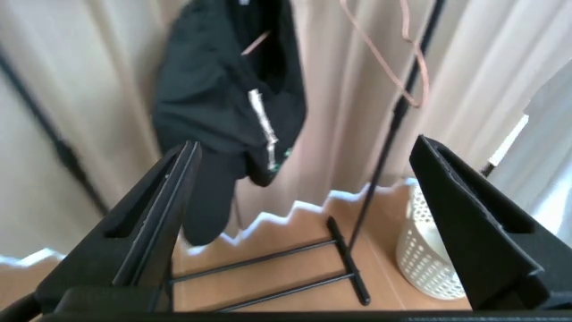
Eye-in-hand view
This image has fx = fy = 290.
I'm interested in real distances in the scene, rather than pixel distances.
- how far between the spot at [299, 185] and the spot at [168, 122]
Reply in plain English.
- approx 40.9 inches
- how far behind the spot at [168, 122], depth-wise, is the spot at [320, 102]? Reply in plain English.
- That's about 24.7 inches.
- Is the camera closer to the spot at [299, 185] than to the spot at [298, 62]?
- no
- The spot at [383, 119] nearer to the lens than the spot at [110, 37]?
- no
